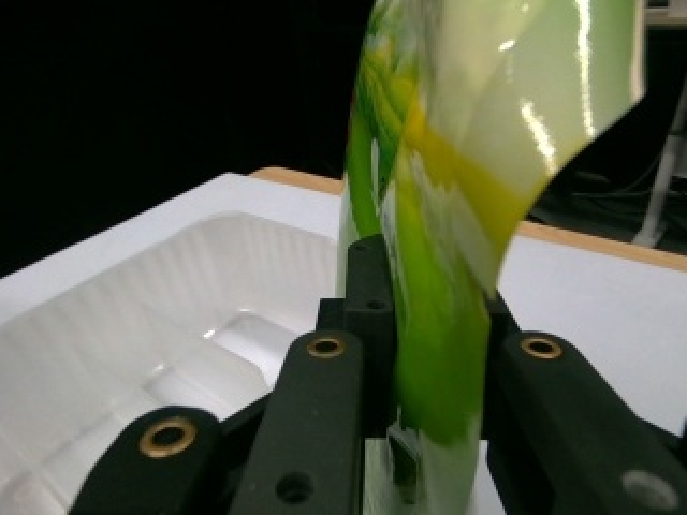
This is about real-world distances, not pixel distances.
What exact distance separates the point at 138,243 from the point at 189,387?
267 mm

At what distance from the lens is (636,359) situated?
306 mm

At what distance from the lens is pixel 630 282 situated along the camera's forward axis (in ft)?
1.227

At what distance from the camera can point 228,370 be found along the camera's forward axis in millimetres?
286

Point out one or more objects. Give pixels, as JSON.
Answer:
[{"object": "pouch", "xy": [471, 202]}]

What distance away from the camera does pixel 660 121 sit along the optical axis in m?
1.388

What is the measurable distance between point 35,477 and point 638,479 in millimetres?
345

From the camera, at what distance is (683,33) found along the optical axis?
2.930 ft

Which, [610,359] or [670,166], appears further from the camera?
[670,166]

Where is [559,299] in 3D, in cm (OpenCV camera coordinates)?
(17.5, 3.4, 36.9)

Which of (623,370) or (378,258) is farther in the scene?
(623,370)

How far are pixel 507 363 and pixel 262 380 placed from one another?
0.210 metres

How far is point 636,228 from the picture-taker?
1.555 metres

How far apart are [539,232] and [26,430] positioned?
44.8 centimetres

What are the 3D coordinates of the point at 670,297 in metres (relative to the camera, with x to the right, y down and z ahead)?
(0.258, 0.031, 0.352)

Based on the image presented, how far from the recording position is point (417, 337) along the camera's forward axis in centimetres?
7.5

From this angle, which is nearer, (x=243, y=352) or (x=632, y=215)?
(x=243, y=352)

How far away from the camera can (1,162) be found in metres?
0.909
